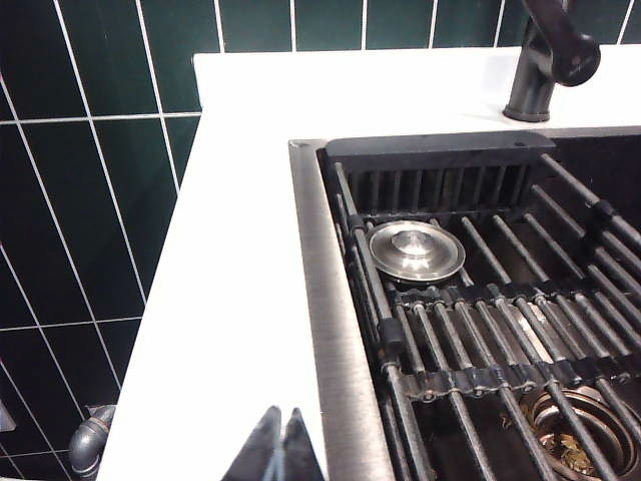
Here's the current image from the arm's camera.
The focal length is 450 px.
- Depth reading at the spot at (285, 147)? Tell me briefly.
- Close to 42.8 cm.
- Could you work out the distance between the spot at (47, 336) and the spot at (285, 147)? Tell me briefly.
- Approximately 49.9 cm.
- Find the distance between the spot at (264, 102) and the spot at (183, 363). Tell me briefly.
- Estimated: 37.4 cm.
- What is the distance between the camera and the spot at (183, 363)? Answer in a sentence.
- The spot at (183, 363) sits about 21.5 cm away.
- camera to the spot at (47, 336) longer than camera to the spot at (319, 351)?
- Yes.
- In this picture, how far from the camera is the spot at (227, 412)? Tell me briefly.
- About 19.3 cm.
